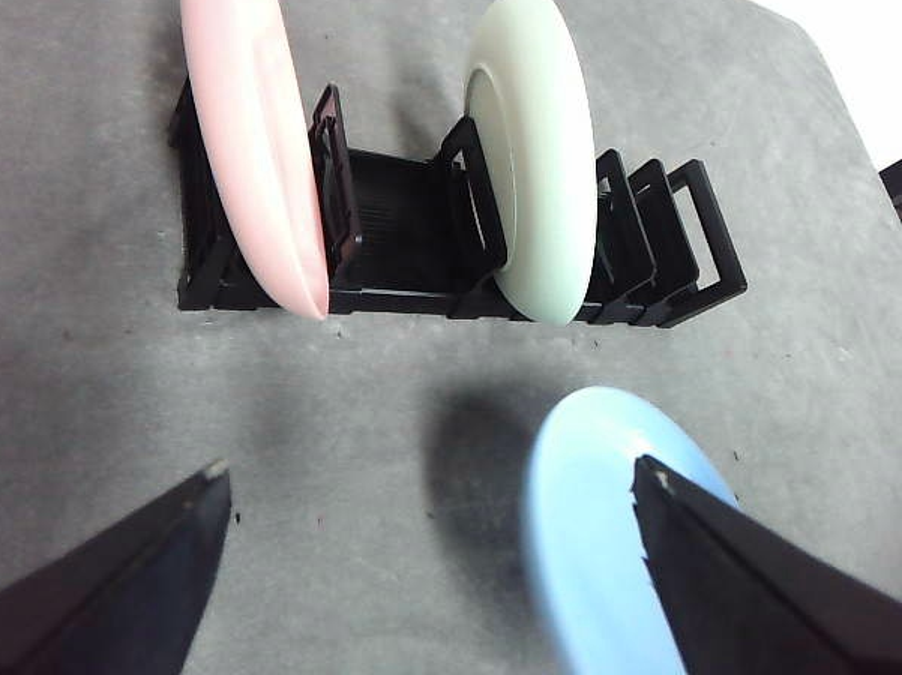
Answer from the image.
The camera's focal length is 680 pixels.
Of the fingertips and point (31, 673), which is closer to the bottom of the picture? point (31, 673)
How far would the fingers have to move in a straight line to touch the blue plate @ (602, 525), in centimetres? 27.4cm
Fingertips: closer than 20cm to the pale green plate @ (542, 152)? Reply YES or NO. NO
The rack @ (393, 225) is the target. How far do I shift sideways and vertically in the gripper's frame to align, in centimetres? 2.8cm to the left, 3.4cm down
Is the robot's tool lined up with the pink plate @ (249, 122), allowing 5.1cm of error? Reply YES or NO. NO
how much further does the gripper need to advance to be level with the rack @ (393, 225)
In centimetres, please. 35.1cm
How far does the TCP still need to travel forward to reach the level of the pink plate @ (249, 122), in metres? 0.152m
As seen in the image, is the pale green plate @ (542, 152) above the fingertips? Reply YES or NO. YES
